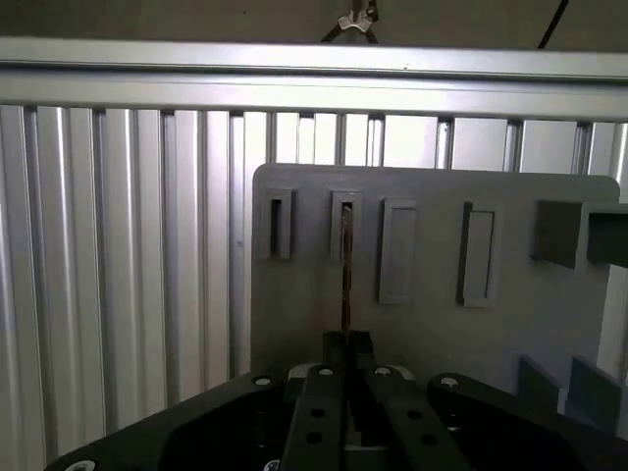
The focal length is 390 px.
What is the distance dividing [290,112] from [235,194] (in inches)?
2.22

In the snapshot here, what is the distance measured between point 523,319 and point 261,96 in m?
0.198

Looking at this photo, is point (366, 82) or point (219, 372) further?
point (219, 372)

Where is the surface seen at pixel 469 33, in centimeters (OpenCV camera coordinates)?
(37.3, -49.6, 92.5)

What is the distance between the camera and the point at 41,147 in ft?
0.731

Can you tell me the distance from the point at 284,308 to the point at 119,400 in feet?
0.405

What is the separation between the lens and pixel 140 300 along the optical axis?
23.3 centimetres

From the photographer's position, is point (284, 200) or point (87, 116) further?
point (87, 116)

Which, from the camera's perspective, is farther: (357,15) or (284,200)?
(357,15)

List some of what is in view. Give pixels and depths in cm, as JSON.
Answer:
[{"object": "grey fixture tray", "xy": [510, 314], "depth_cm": 22.4}, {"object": "slotted holder", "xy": [334, 231], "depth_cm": 21.1}]

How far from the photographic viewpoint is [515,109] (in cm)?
21.6

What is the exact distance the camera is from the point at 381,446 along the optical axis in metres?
0.091

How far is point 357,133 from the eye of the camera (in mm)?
219

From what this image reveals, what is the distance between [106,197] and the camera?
22.8cm

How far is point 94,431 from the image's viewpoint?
9.60 inches

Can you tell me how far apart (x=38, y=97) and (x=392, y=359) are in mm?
254

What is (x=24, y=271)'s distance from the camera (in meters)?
0.232

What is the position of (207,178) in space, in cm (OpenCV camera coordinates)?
(-6.2, -3.6, 22.4)
